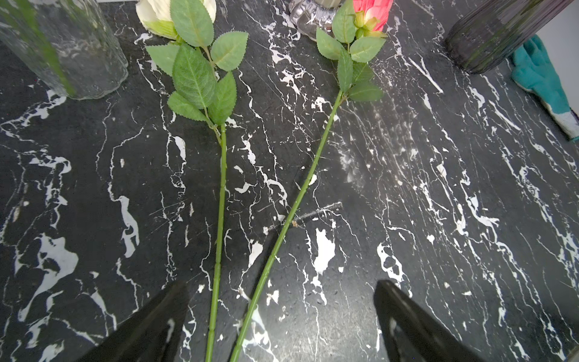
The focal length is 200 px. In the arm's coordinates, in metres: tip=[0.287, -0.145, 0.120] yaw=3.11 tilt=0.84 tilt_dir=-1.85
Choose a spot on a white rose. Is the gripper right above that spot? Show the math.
White rose: pixel (163, 26)
Spot straight below the gripper: (254, 270)
Error right in the image ≈ -0.111 m
Error up in the image ≈ 0.235 m
Image right, in the arm's axes = (cos(yaw), sin(yaw)) = (cos(3.11), sin(3.11)) = (-1.000, 0.032)
Image up, in the arm's axes = (-sin(yaw), cos(yaw)) = (-0.032, -1.000)
Move = error right × image right + error up × image up = -0.111 × (-1.000, 0.032) + 0.235 × (-0.032, -1.000) = (0.103, -0.239) m
New position = tip + move = (0.287, -0.145) + (0.103, -0.239) = (0.390, -0.384) m
Distance to move = √(0.103² + (-0.239)²) = 0.260 m
Lined up (within 0.02 m)? 0.260 ≥ 0.02, so no
